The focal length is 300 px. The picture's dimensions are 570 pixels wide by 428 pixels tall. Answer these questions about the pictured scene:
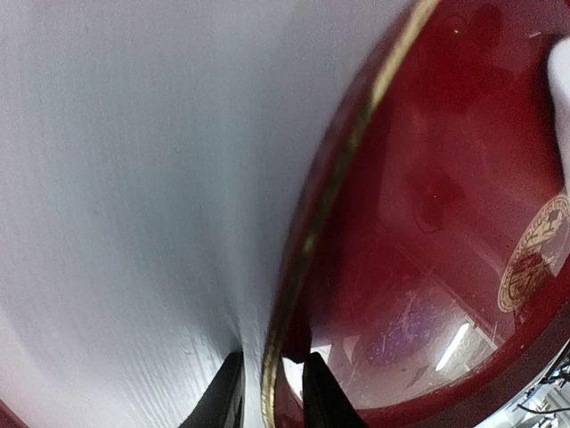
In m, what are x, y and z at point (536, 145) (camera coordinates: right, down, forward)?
(0.101, -0.024, 0.087)

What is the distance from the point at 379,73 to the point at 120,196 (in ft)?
0.224

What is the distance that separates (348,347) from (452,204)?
0.201 feet

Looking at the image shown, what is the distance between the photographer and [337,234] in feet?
0.259

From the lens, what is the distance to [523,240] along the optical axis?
0.107 m

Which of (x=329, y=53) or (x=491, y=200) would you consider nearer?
(x=329, y=53)

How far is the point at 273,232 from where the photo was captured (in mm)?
78

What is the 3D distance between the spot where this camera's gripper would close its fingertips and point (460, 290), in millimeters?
79

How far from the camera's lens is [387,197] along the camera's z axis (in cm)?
7.9

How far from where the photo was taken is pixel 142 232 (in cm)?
6.9

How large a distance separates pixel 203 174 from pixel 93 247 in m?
0.035

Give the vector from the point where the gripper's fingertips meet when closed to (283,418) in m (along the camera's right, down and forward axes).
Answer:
(0.002, 0.033, 0.009)

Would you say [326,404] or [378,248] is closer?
[326,404]

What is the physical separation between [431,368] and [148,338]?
0.450 feet

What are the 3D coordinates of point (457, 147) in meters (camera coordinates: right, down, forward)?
(0.054, -0.018, 0.079)

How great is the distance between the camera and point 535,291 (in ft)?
0.435

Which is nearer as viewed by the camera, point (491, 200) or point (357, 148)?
point (357, 148)

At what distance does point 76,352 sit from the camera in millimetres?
79

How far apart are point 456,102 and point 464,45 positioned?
0.66 inches

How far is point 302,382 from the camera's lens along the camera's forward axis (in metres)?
0.098

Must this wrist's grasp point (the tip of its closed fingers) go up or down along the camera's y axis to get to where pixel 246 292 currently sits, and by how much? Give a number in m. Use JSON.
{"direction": "up", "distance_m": 0.028}

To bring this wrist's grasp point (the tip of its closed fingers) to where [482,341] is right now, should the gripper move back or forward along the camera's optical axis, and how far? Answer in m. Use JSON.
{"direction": "forward", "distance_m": 0.043}

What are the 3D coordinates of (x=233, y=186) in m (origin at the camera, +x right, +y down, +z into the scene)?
(-0.010, -0.005, 0.071)

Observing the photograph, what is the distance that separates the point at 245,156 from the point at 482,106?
0.239 feet

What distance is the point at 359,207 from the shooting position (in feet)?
0.255
